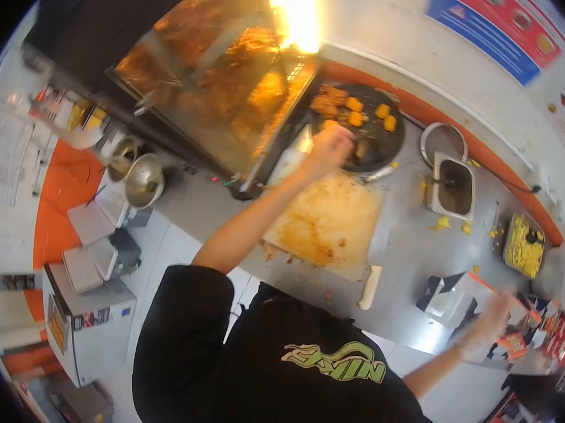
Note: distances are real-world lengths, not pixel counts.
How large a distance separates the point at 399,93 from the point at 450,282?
1.905ft

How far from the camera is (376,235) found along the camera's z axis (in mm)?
559

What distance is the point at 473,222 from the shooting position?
52.2 centimetres

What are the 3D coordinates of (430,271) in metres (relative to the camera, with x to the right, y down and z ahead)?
(0.451, 0.185, 0.531)

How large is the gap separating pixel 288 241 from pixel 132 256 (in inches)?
60.69

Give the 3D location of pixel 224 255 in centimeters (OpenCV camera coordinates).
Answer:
(-10.0, 7.6, 36.2)

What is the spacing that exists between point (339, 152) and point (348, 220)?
23.8 centimetres

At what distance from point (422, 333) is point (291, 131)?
76.5 cm

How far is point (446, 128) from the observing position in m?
0.512

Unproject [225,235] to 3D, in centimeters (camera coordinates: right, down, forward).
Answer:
(-9.9, 4.2, 36.7)

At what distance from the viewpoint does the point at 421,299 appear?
51.7 cm

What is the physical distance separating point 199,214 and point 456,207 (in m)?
0.840

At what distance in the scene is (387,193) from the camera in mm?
572

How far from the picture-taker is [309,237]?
0.591 meters

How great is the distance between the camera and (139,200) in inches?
25.49

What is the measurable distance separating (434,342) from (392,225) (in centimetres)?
46.0

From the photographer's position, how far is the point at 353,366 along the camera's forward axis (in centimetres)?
22.6

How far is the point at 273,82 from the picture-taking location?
48.3cm
